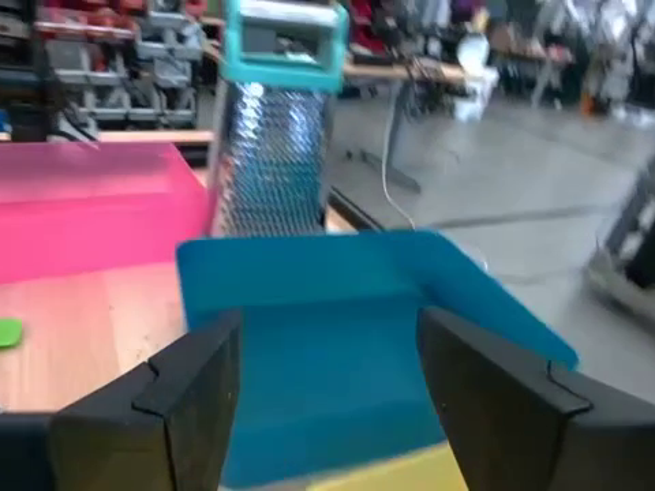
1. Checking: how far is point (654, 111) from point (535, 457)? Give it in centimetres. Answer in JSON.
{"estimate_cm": 618.8}
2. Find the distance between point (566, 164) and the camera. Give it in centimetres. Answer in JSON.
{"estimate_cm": 419.8}
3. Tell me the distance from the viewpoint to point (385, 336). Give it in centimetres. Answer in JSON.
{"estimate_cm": 39.3}
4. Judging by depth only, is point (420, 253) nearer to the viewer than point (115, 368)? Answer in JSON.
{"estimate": false}
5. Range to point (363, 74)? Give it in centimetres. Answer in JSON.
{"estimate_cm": 255.2}
